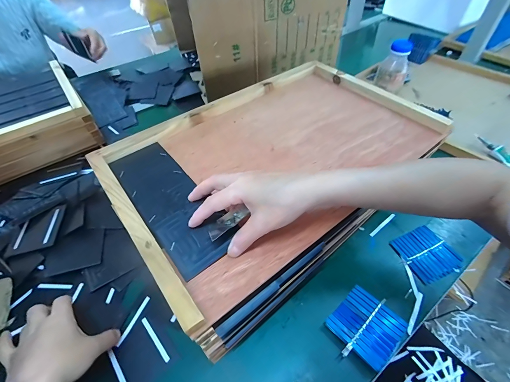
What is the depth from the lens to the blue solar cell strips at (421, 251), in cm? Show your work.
Opposite edges: (406, 233), (447, 275)
Actual span across the view ≈ 8.9 cm
Span in pixels = √((447 − 406)² + (275 − 233)²) = 59 px
Focal length ≈ 260 px
Depth = focal length × actual span / span in pixels = 260 × 8.9 / 59 = 39.2 cm
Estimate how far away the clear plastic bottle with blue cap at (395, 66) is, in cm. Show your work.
Opposite edges: (405, 38), (385, 90)
Actual span across the view ≈ 12.1 cm
Span in pixels = √((405 − 385)² + (90 − 38)²) = 56 px
Depth = focal length × actual span / span in pixels = 260 × 12.1 / 56 = 56.2 cm
